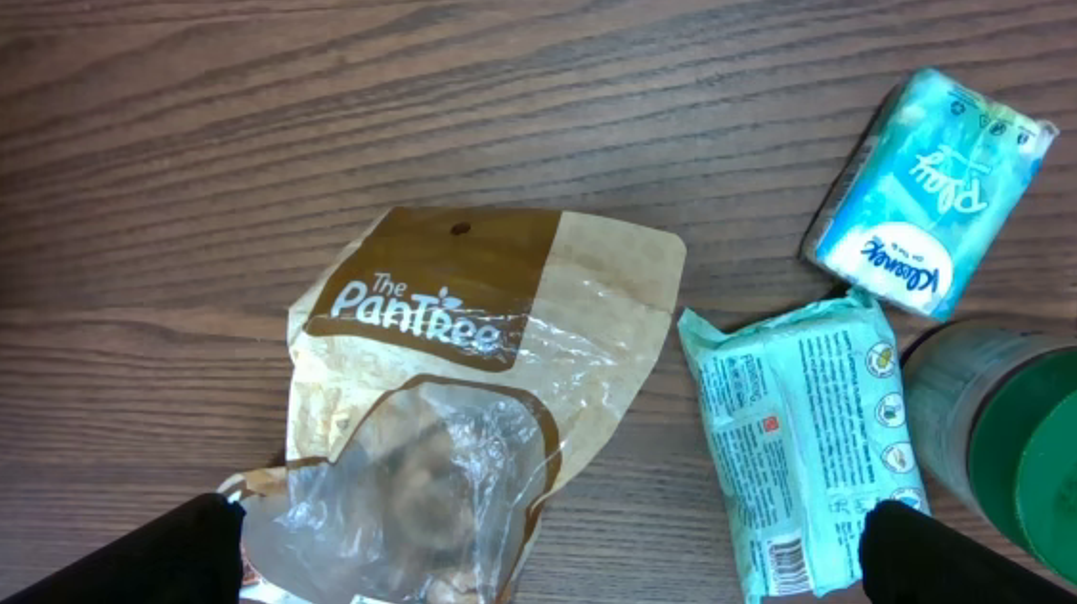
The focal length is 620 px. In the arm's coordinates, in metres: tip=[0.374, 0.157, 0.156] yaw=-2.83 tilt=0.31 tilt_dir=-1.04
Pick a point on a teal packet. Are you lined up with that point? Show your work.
Teal packet: pixel (794, 375)
Where the gripper would land: (592, 366)
Offset right in the picture ≈ 0.072 m
Offset up in the picture ≈ -0.006 m
Picture right, in the arm's axes = (cos(yaw), sin(yaw)) = (cos(-2.83), sin(-2.83)) = (-0.952, -0.307)
Picture up, in the arm's axes = (-sin(yaw), cos(yaw)) = (0.307, -0.952)
Move = offset right * picture right + offset up * picture up = 0.072 * (-0.952, -0.307) + (-0.006) * (0.307, -0.952) = (-0.070, -0.016) m
Goal = tip + move = (0.374, 0.157) + (-0.070, -0.016) = (0.304, 0.141) m
Length of the move = sqrt((-0.070)^2 + (-0.016)^2) = 0.072 m
Lined up (within 0.02 m)? 0.072 >= 0.02, so no
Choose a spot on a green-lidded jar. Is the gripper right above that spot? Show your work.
Green-lidded jar: pixel (1045, 413)
Where the gripper would land: (592, 366)
Offset right in the picture ≈ 0.122 m
Offset up in the picture ≈ -0.003 m
Picture right, in the arm's axes = (cos(yaw), sin(yaw)) = (cos(-2.83), sin(-2.83)) = (-0.952, -0.307)
Picture up, in the arm's axes = (-sin(yaw), cos(yaw)) = (0.307, -0.952)
Move = offset right * picture right + offset up * picture up = 0.122 * (-0.952, -0.307) + (-0.003) * (0.307, -0.952) = (-0.117, -0.035) m
Goal = tip + move = (0.374, 0.157) + (-0.117, -0.035) = (0.257, 0.122) m
Length of the move = sqrt((-0.117)^2 + (-0.035)^2) = 0.122 m
Lined up (within 0.02 m)? 0.122 >= 0.02, so no
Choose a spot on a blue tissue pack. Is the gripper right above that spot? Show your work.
Blue tissue pack: pixel (944, 165)
Where the gripper would land: (592, 366)
Offset right in the picture ≈ 0.118 m
Offset up in the picture ≈ 0.067 m
Picture right, in the arm's axes = (cos(yaw), sin(yaw)) = (cos(-2.83), sin(-2.83)) = (-0.952, -0.307)
Picture up, in the arm's axes = (-sin(yaw), cos(yaw)) = (0.307, -0.952)
Move = offset right * picture right + offset up * picture up = 0.118 * (-0.952, -0.307) + 0.067 * (0.307, -0.952) = (-0.092, -0.100) m
Goal = tip + move = (0.374, 0.157) + (-0.092, -0.100) = (0.282, 0.057) m
Length of the move = sqrt((-0.092)^2 + (-0.100)^2) = 0.136 m
Lined up (within 0.02 m)? 0.136 >= 0.02, so no
